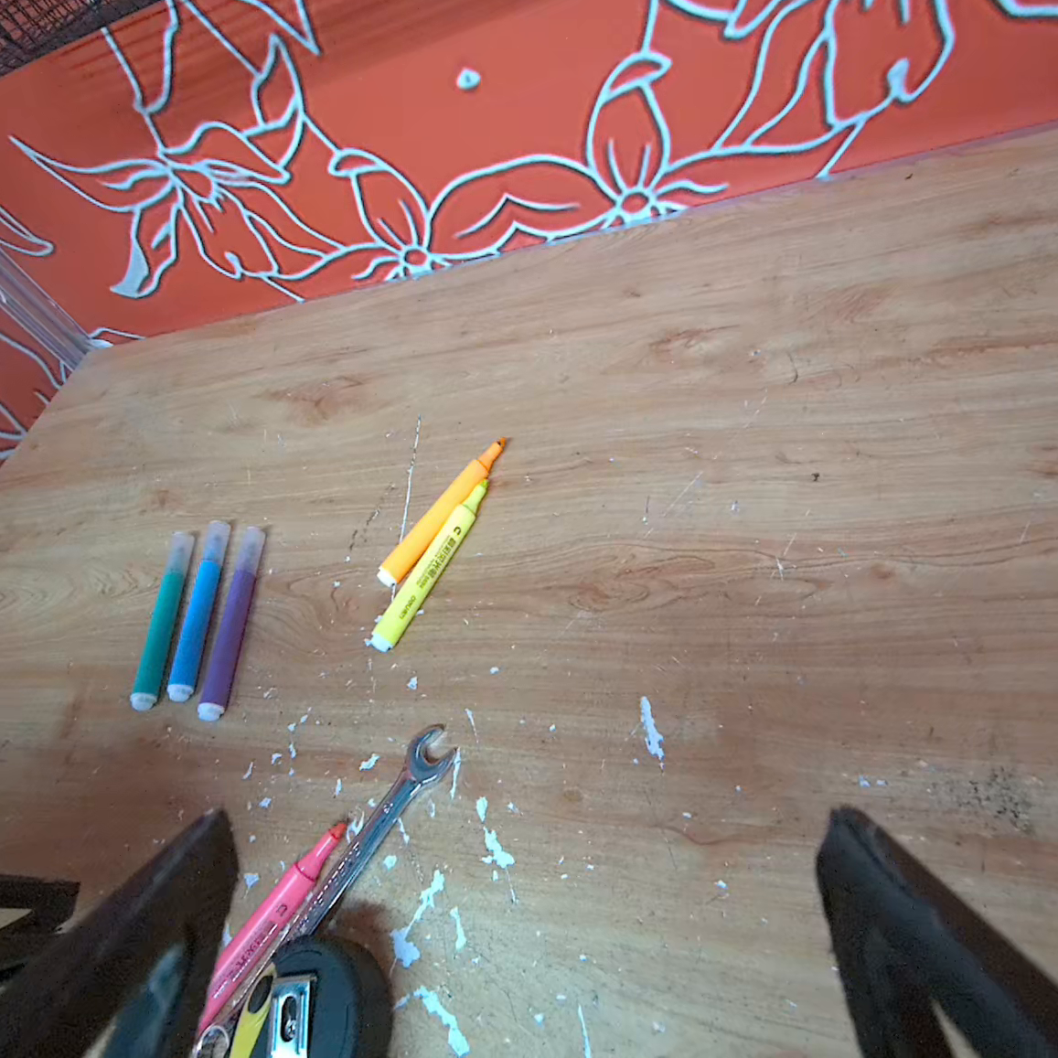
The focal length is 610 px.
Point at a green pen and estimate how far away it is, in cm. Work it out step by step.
Location: (155, 656)
Endpoints: (141, 710), (187, 532)
Span in the image = √((187 - 141)² + (710 - 532)²) = 184 px
Real span ≈ 13.5 cm
Depth = focal length × real span / span in the image = 610 × 13.5 / 184 = 44.8 cm
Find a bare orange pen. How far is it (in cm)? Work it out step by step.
Location: (411, 549)
Endpoints: (382, 583), (505, 438)
Span in the image = √((505 - 382)² + (583 - 438)²) = 190 px
Real span ≈ 12.5 cm
Depth = focal length × real span / span in the image = 610 × 12.5 / 190 = 40.1 cm
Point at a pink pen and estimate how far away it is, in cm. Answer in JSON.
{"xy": [247, 953], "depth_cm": 29.1}
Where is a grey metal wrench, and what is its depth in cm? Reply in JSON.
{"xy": [423, 770], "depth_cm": 31.9}
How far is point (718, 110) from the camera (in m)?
0.50
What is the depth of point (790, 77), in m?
0.48
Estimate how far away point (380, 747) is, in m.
0.34
